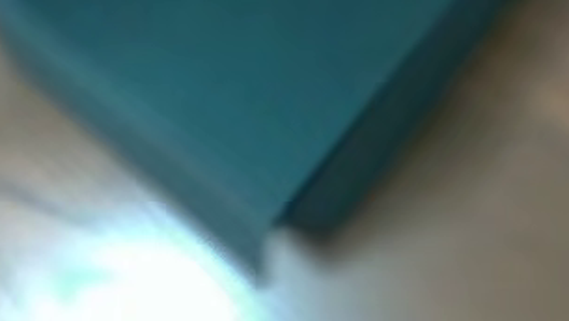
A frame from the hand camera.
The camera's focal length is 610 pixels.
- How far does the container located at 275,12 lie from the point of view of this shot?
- Estimated at 250 millimeters.
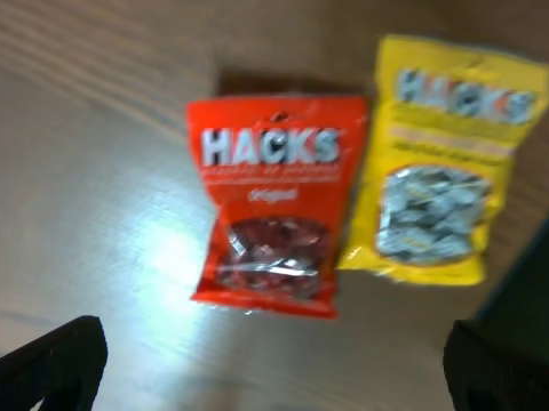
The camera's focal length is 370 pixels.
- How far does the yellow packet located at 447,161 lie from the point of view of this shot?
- Estimated at 242 millimeters.
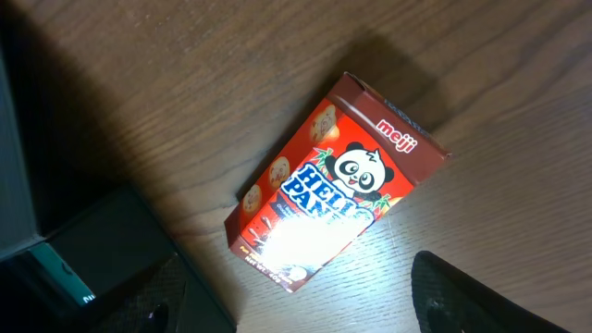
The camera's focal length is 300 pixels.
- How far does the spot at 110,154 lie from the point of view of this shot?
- Estimated at 241 millimeters.
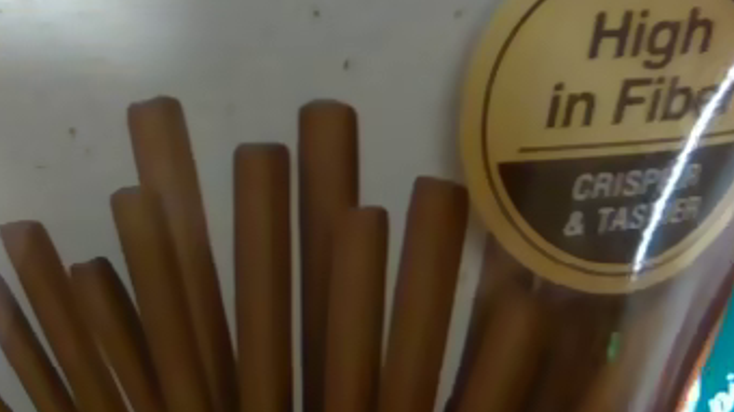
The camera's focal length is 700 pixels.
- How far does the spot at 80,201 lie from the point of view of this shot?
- Estimated at 51 millimeters.
